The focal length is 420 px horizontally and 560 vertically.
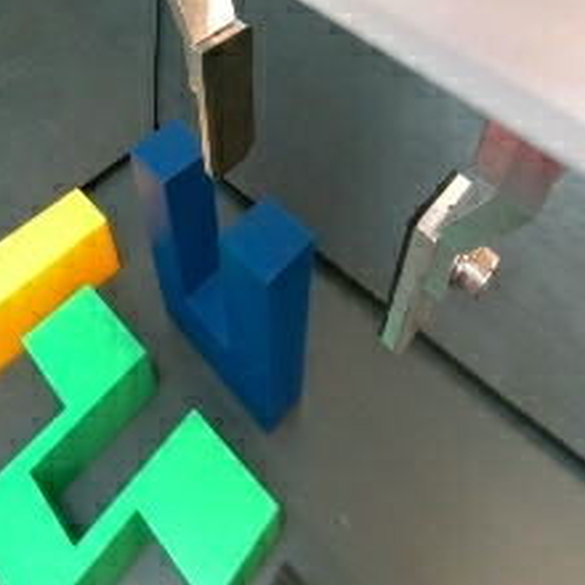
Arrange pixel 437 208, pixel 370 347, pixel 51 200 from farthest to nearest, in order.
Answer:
pixel 51 200
pixel 370 347
pixel 437 208

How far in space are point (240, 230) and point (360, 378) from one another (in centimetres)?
12.2

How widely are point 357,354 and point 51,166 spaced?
10.28 inches

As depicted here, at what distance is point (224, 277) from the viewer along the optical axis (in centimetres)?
19.3

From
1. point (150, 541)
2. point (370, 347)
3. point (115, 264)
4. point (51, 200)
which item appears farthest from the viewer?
point (51, 200)

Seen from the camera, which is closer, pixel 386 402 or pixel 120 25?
pixel 386 402

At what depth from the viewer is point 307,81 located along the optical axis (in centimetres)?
31.6

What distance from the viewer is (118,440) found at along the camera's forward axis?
9.33 inches

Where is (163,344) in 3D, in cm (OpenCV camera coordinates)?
(-8.5, 2.6, 27.2)

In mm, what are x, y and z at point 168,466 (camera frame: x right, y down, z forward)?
(-61, 64, 200)

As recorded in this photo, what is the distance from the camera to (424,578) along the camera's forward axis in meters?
0.207

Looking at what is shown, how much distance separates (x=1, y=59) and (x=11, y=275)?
14.3cm

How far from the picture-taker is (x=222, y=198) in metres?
0.346

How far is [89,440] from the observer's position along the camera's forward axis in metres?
0.222

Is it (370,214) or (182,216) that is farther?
(370,214)

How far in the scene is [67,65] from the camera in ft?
1.097

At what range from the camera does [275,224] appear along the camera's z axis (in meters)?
0.185

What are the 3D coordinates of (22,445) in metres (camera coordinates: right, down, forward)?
(-0.157, 0.067, 0.232)

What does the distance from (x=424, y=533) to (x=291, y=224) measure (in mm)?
141

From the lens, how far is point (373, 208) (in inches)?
11.49

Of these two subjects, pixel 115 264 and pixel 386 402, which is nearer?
pixel 386 402

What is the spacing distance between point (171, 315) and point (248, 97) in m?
0.166

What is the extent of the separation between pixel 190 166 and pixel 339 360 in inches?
5.16
